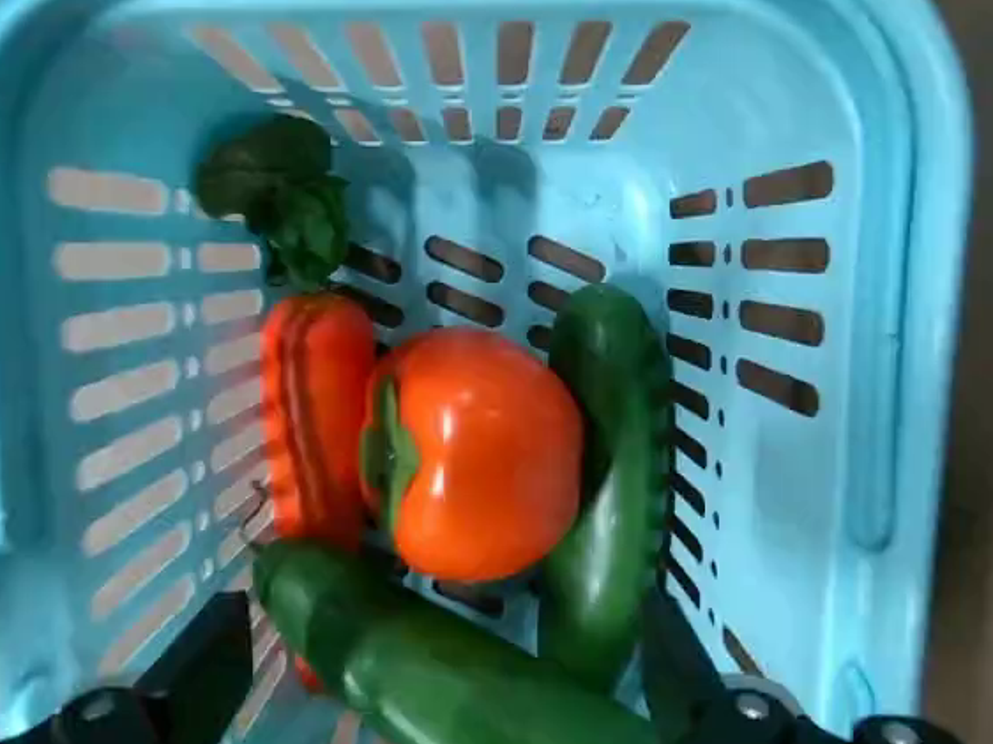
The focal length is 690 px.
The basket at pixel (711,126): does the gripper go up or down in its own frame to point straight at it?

Up.

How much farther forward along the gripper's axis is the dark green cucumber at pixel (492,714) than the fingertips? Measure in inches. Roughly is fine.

2 in.

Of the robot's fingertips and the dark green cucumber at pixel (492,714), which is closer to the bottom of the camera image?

The dark green cucumber at pixel (492,714).

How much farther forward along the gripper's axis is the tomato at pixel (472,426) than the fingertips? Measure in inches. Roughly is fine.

2 in.

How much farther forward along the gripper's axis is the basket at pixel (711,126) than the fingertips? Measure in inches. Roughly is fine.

2 in.

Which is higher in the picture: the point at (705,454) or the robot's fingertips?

The point at (705,454).

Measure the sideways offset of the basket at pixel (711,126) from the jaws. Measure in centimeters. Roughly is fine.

Right 7 cm.

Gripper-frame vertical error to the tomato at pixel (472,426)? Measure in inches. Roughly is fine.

Up 1 in.

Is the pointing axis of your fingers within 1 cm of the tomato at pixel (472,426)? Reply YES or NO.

NO.

